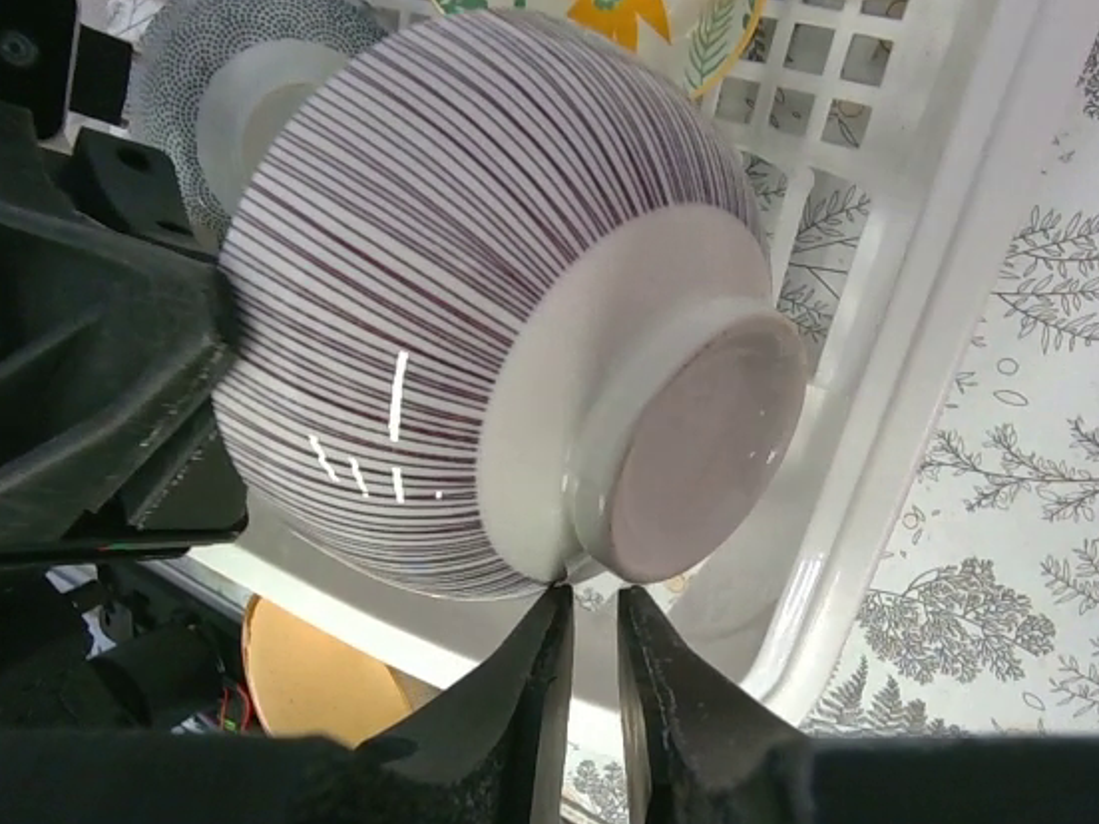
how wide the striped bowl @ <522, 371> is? Around 10.2 cm, I'd say.
